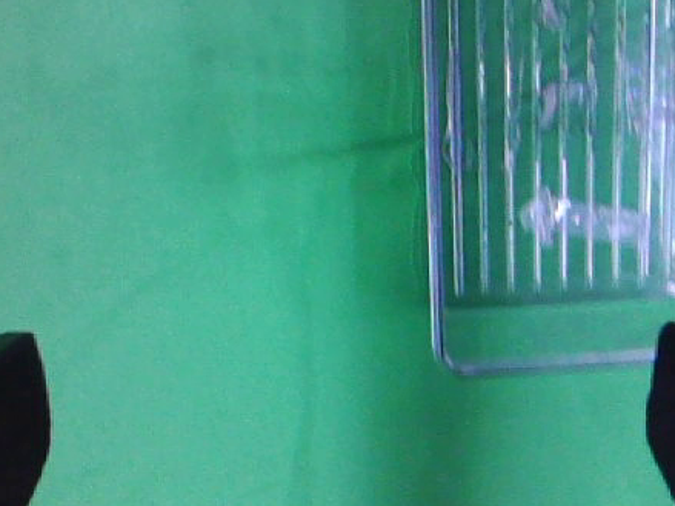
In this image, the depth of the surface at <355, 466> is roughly 35 centimetres.
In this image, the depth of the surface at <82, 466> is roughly 34 centimetres.
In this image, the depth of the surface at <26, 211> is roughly 31 centimetres.
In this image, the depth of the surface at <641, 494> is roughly 36 centimetres.
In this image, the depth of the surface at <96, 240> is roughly 32 centimetres.
